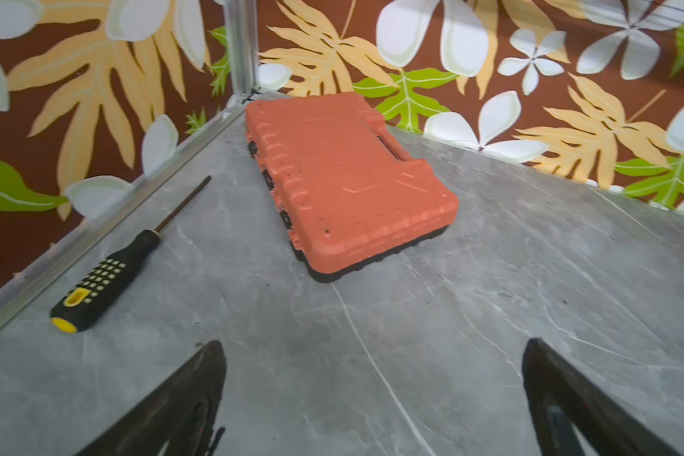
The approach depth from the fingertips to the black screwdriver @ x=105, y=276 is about 131 mm.
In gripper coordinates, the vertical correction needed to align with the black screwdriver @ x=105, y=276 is 86 mm down.
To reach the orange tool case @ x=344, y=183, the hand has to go left.
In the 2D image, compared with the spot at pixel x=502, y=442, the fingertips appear higher.
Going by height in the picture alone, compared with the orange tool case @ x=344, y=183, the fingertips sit lower.
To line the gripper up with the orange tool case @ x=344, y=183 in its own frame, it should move 31 mm left and 58 mm down.
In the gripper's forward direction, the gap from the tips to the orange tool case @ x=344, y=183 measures 241 mm.
